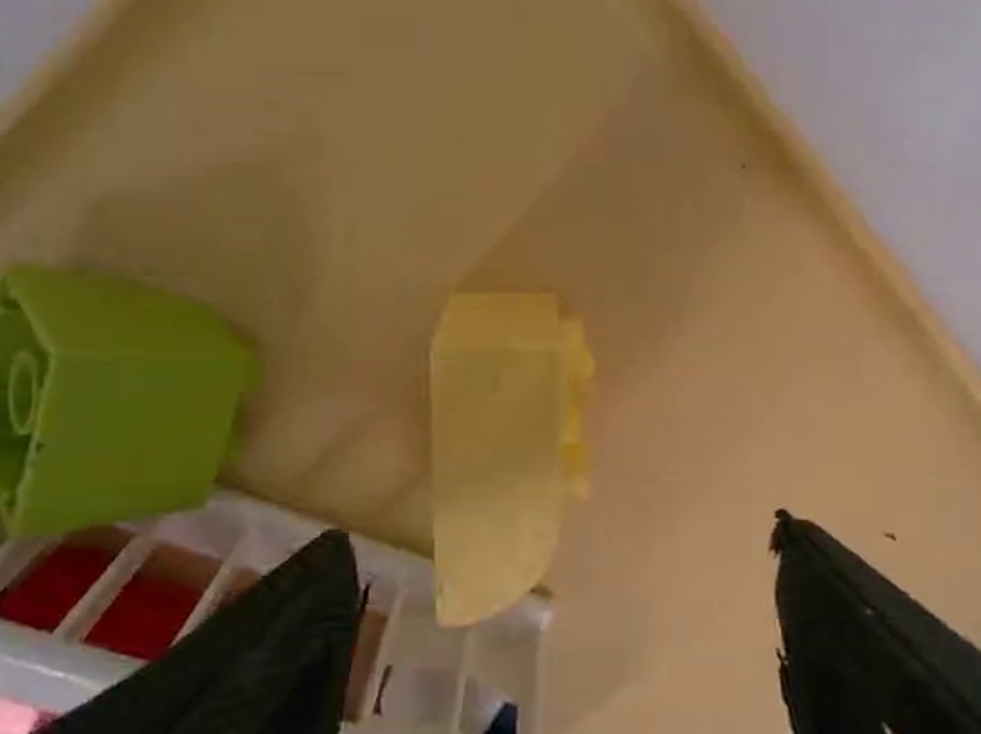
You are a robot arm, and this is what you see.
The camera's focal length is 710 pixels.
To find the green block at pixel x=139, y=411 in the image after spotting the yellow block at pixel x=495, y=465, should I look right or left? Left.
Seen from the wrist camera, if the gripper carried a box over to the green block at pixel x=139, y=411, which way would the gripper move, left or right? Left.
